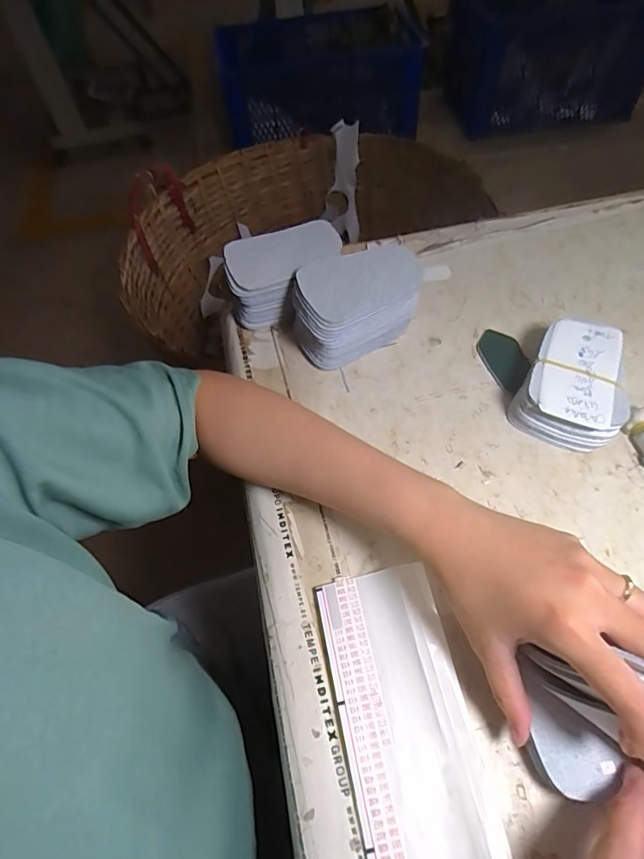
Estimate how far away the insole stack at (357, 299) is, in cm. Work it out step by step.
Endpoints: (292, 303), (417, 303)
Physical size ≈ 11.2 cm
Size in the image = 417 − 292 = 125 px
Focal length ≈ 460 px
Distance = focal length × physical size / size in the image = 460 × 11.2 / 125 = 41.2 cm
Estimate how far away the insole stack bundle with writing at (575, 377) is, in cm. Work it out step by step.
Endpoints: (568, 319), (568, 450)
Physical size ≈ 10.6 cm
Size in the image = 450 − 319 = 131 px
Distance = focal length × physical size / size in the image = 460 × 10.6 / 131 = 37.2 cm
